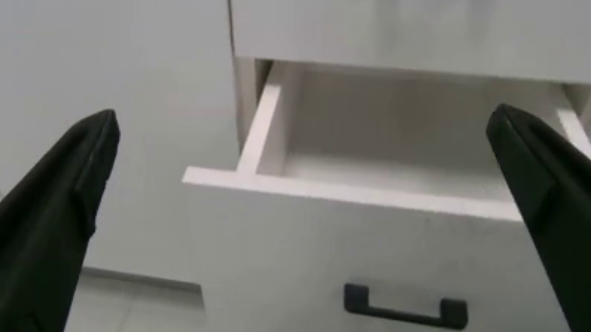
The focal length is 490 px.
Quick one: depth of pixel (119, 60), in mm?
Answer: 521
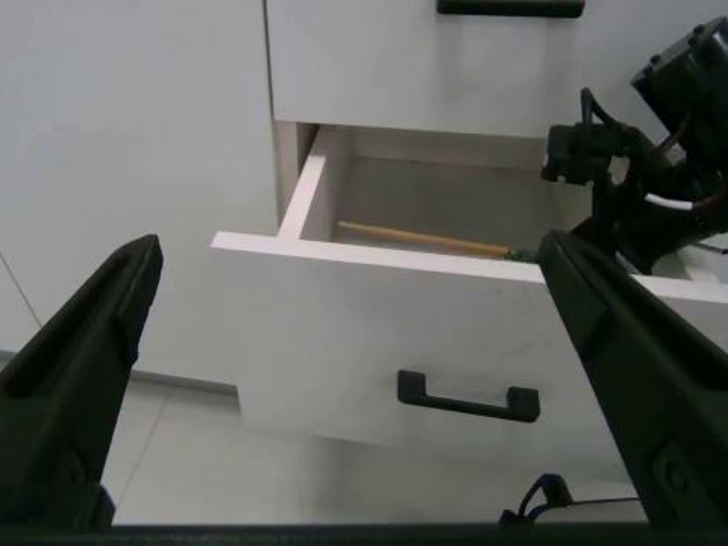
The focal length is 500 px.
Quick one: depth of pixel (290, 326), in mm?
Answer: 361
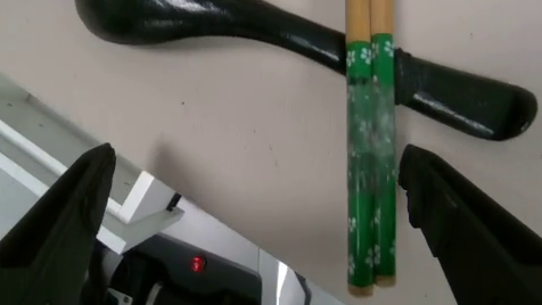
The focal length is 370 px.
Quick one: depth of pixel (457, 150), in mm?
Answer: 133
